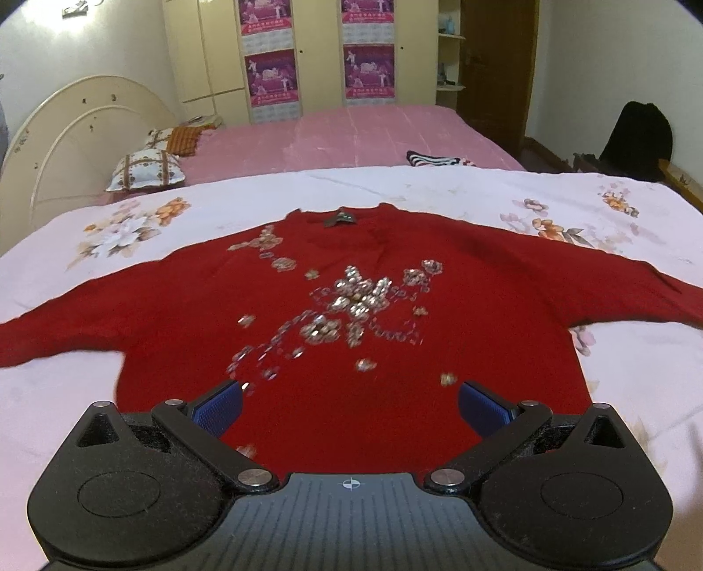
How much extra distance from the camera does the spot at (125, 81) have compared with the spot at (201, 446)?
A: 0.6 m
B: 2.2 m
C: 1.2 m
D: 0.3 m
C
Which is the closer of the two, the spot at (616, 270) or the spot at (347, 153)?
A: the spot at (616, 270)
B: the spot at (347, 153)
A
Estimate the camera's range to the spot at (393, 128).
A: 0.7 m
B: 1.4 m
B
I want to know how far the spot at (441, 95) is from the spot at (347, 153).
A: 2.0 m
B: 0.3 m
C: 0.5 m
D: 1.0 m
A
